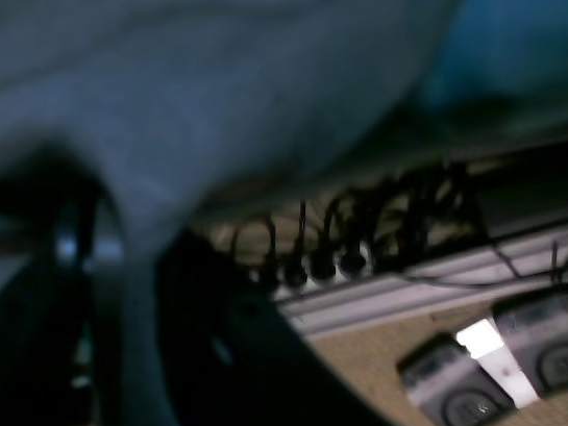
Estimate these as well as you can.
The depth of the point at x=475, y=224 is 77.4 cm.
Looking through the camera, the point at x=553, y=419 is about 84.0 cm away.
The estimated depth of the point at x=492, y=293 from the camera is 81.5 cm.
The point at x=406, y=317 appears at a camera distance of 88.2 cm.
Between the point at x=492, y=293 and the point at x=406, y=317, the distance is 11.9 cm.
